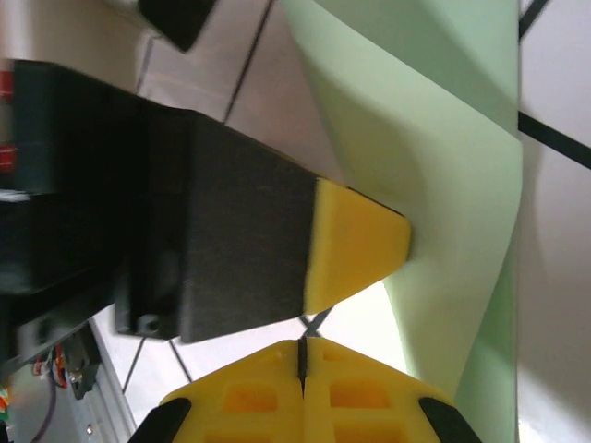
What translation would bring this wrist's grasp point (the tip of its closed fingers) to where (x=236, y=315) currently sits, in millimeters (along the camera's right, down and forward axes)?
(-17, -11, 1)

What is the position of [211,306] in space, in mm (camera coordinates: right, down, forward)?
(-22, 21, 93)

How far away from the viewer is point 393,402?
6.2cm

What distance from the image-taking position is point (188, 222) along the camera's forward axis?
91 mm

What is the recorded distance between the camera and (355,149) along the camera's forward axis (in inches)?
5.10

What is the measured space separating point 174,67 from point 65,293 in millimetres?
169

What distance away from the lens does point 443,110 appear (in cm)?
10.7

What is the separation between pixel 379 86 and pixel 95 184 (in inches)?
3.60

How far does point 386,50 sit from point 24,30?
10.0cm

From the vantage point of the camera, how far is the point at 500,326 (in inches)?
3.93

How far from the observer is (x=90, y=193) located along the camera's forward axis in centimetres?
8.0

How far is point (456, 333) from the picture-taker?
108 mm

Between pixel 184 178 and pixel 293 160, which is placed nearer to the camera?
pixel 184 178

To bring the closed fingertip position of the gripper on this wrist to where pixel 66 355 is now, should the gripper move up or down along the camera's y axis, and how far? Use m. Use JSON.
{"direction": "down", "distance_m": 0.096}

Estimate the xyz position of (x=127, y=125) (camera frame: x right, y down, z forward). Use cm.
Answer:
(-4.1, -2.5, 8.9)

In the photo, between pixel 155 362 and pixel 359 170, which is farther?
pixel 155 362

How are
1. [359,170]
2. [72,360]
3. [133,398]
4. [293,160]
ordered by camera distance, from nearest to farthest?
[359,170], [293,160], [133,398], [72,360]

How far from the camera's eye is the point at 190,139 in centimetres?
8.9

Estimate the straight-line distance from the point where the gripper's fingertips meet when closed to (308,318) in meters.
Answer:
0.055

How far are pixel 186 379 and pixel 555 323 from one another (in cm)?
19.7

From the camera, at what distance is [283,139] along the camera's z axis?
0.154 meters

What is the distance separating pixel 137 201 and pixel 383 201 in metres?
0.077

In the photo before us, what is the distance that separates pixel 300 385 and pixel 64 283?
0.059 meters

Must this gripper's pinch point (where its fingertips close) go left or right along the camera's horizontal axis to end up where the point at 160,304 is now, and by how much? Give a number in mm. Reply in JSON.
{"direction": "left", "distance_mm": 39}

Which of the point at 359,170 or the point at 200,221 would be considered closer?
the point at 200,221

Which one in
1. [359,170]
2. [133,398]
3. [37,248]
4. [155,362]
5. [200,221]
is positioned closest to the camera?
[37,248]

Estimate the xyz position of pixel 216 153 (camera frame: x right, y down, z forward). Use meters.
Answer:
(-0.019, -0.017, 0.087)
